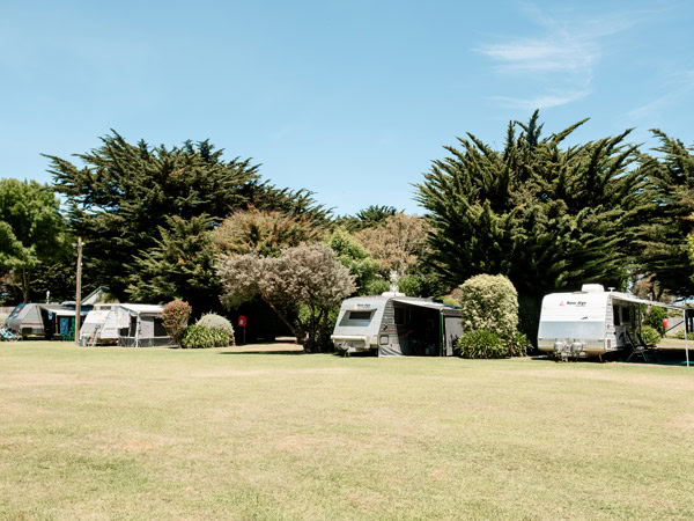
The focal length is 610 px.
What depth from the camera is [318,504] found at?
17.5 feet

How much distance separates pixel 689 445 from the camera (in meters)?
7.66

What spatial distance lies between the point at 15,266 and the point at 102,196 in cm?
905

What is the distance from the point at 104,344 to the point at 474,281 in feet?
68.2

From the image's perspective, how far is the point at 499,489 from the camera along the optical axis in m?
5.78

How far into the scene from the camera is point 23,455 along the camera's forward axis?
22.9ft

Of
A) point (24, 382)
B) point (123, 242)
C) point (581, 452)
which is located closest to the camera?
point (581, 452)

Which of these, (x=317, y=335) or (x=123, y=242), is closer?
(x=317, y=335)

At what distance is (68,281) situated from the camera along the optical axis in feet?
205

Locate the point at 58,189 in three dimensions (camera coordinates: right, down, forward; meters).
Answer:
(-19.84, -4.89, 42.00)

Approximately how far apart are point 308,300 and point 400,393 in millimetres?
13712

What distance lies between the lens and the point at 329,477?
616cm

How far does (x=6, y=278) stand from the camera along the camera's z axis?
6325cm

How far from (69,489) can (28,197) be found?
4573 centimetres

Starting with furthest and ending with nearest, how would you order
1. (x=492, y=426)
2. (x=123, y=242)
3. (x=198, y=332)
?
1. (x=123, y=242)
2. (x=198, y=332)
3. (x=492, y=426)

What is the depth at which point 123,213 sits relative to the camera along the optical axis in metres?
39.8

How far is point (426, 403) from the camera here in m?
11.1

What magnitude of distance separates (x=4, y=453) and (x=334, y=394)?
6543 millimetres

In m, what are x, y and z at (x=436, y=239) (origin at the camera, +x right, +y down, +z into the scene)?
(4.35, -1.04, 29.64)

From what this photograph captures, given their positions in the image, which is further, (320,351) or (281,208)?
(281,208)

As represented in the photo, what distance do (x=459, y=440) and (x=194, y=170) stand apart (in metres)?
35.0

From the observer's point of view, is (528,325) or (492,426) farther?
(528,325)

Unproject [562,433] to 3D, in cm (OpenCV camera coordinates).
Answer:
(297, 238, 841)
